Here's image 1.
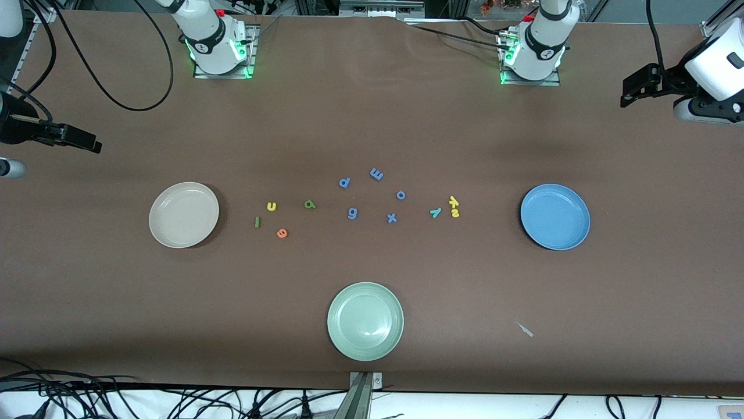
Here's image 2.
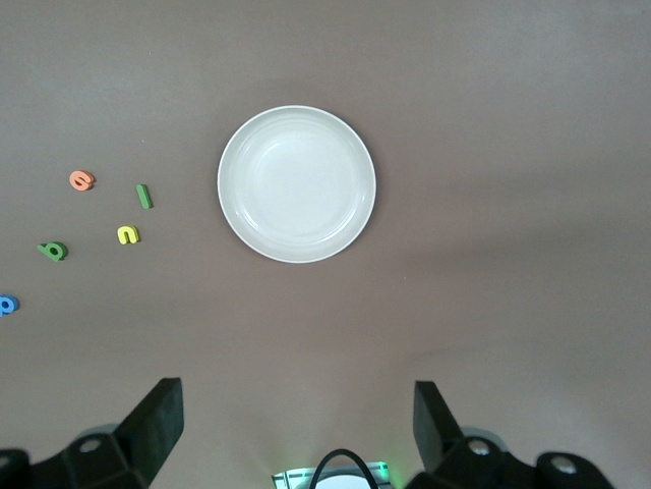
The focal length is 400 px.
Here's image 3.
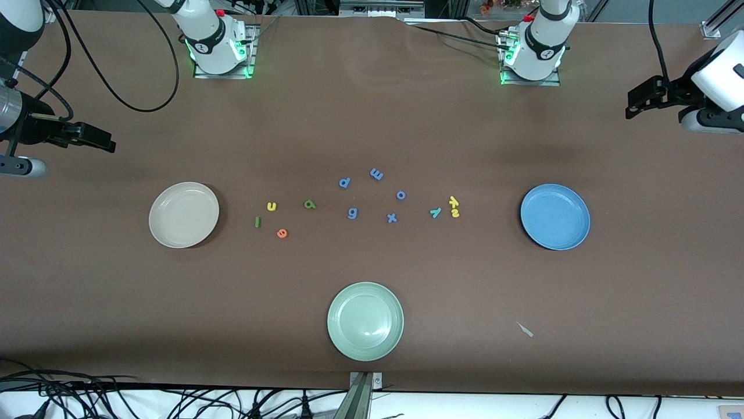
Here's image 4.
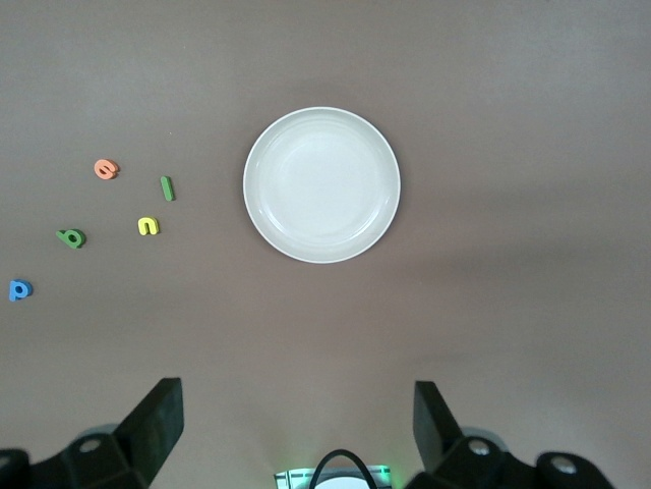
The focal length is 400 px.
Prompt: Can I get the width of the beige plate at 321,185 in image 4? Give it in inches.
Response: Looks like 7.9 inches.

